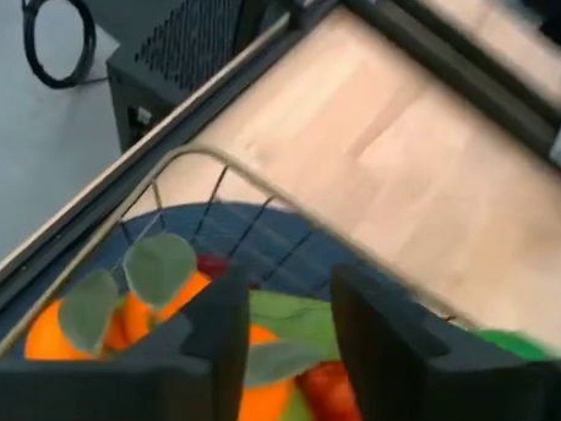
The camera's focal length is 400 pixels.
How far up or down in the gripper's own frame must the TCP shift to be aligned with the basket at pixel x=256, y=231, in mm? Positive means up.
-70
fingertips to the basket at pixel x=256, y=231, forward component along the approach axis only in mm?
204
